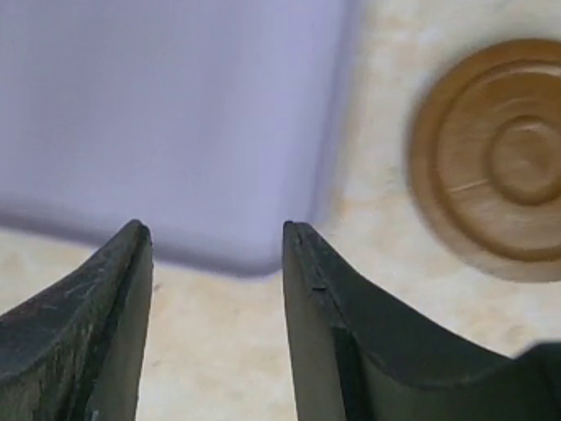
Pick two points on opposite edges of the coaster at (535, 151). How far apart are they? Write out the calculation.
Physical span ≈ 10.8 cm
Edge pixels: (534, 40), (534, 280)
Span in pixels = 280 - 40 = 240 px
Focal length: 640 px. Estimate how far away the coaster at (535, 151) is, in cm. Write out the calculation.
Depth = focal length × physical span / span in pixels = 640 × 10.8 / 240 = 28.8 cm
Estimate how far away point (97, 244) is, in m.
0.321
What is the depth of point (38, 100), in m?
0.328
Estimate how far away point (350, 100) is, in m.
0.306
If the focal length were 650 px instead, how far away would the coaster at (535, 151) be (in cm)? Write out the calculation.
Depth = focal length × physical span / span in pixels = 650 × 10.8 / 240 = 29.3 cm
